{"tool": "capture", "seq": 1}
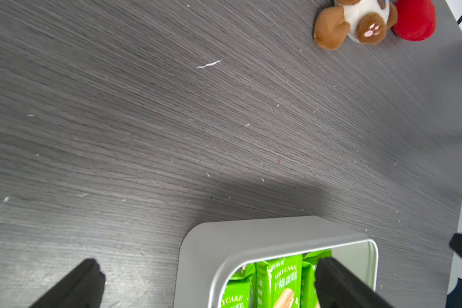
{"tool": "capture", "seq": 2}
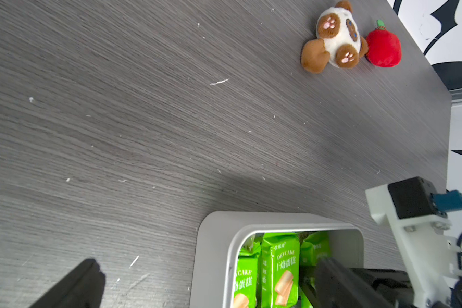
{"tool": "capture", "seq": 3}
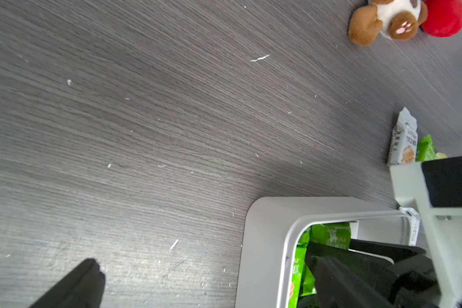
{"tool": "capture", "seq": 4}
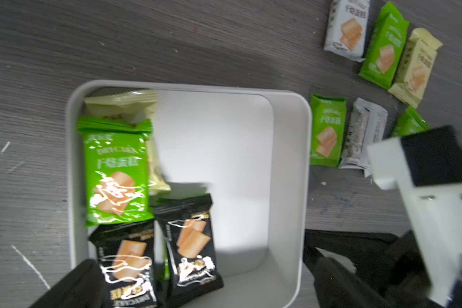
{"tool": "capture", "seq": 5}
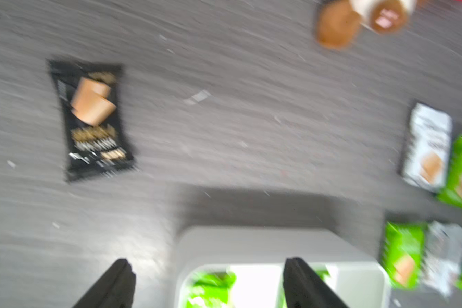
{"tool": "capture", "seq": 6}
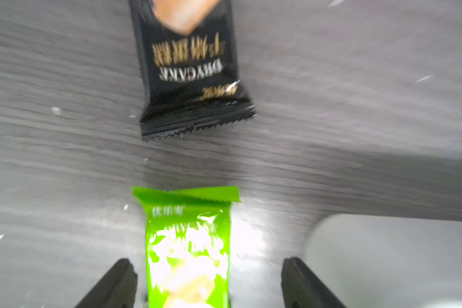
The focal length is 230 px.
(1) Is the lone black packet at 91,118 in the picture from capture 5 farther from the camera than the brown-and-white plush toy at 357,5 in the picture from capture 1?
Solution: Nope.
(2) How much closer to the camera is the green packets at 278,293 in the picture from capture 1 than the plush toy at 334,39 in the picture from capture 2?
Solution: 11.2 centimetres.
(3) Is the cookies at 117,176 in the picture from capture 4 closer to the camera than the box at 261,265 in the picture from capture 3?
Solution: Yep.
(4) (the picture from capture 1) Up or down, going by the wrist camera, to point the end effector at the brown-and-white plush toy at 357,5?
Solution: Up.
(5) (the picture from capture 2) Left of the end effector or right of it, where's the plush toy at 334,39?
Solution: Right.
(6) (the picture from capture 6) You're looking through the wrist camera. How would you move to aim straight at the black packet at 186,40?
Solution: Left: 0.7 centimetres, up: 8.0 centimetres.
